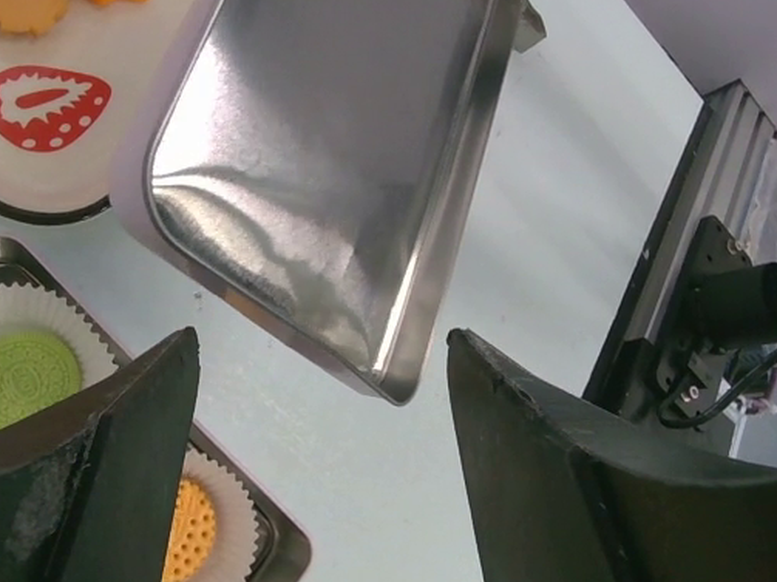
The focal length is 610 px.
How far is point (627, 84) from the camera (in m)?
0.555
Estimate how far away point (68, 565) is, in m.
0.076
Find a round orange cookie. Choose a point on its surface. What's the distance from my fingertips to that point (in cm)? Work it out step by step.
Where the fingertips would meet: pixel (320, 346), depth ≈ 14.9 cm
Round orange cookie: pixel (193, 524), depth ≈ 27.1 cm
Forward = object depth - fingertip depth = 27.1 - 14.9 = 12.2 cm
Right of the fingertips ≈ -5.9 cm
Down from the fingertips ≈ 9.5 cm
Distance = √(forward² + right² + down²) = √(12.2² + (-5.9)² + 9.5²) = 16.5 cm
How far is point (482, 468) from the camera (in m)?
0.115
